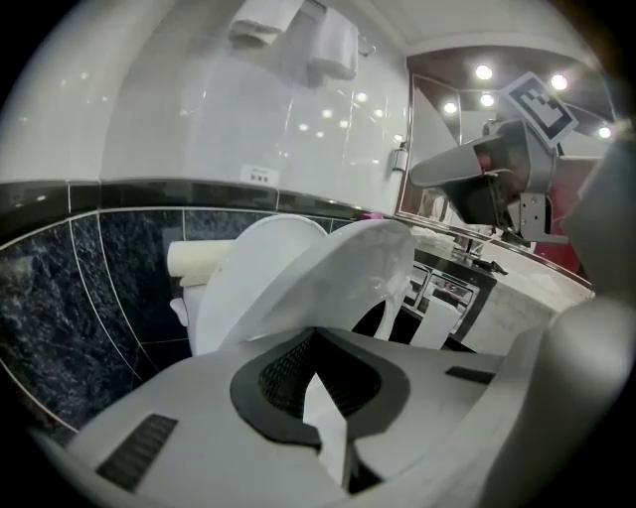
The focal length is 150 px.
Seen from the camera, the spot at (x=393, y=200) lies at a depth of 30 inches.
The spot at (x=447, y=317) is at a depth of 14 inches.
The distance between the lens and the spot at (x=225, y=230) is 14 inches.
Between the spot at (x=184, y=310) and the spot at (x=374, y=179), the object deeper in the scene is the spot at (x=374, y=179).
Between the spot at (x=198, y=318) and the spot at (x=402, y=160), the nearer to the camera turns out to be the spot at (x=198, y=318).
